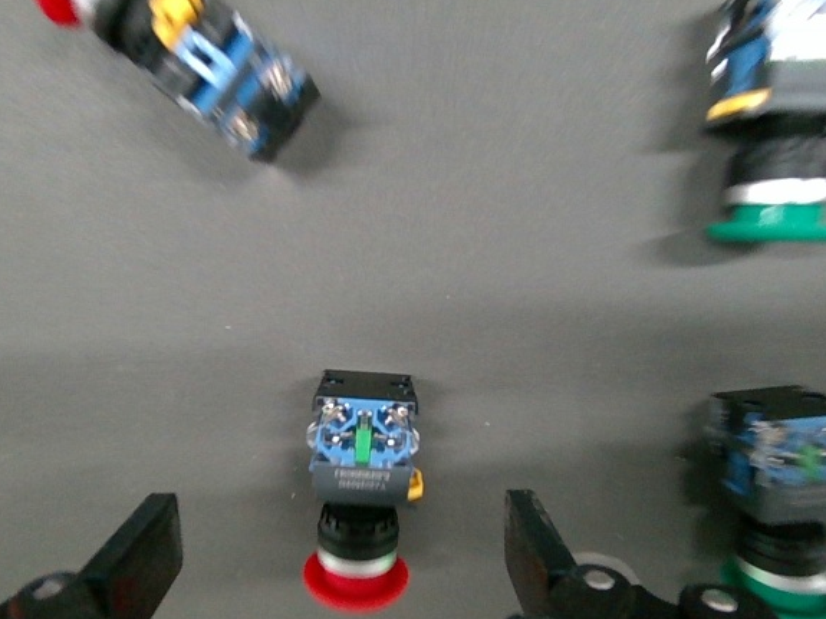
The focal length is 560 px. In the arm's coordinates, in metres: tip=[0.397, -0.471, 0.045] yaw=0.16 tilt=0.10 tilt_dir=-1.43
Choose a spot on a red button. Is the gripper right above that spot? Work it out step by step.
Red button: at (364, 506)
Going straight down, the gripper lands at: (346, 506)
Gap right in the picture ≈ 0.006 m
Gap up in the picture ≈ -0.001 m
Picture right, in the arm's axes = (cos(yaw), sin(yaw)) = (cos(0.16), sin(0.16)) = (0.987, 0.159)
Picture up, in the arm's axes = (-sin(yaw), cos(yaw)) = (-0.159, 0.987)
Move = gap right × picture right + gap up × picture up = 0.006 × (0.987, 0.159) + (-0.001) × (-0.159, 0.987) = (0.006, 0.000) m
New position = tip + move = (0.397, -0.471) + (0.006, 0.000) = (0.403, -0.471) m
Distance to move = √(0.006² + 0.000²) = 0.006 m
Lined up (within 0.02 m)? 0.006 < 0.02, so yes
